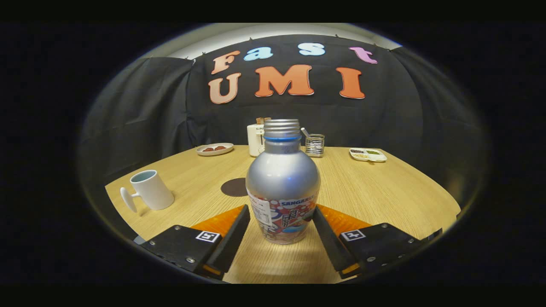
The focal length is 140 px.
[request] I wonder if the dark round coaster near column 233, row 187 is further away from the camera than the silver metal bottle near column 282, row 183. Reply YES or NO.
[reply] YES
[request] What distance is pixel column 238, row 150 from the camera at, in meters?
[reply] about 0.696 m
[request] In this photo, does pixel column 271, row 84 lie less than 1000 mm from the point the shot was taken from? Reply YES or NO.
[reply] YES
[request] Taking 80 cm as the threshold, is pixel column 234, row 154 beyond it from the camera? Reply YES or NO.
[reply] NO
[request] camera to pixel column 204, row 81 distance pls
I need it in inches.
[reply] about 33.3 in
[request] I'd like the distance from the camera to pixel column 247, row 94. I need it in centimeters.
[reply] about 82.2 cm
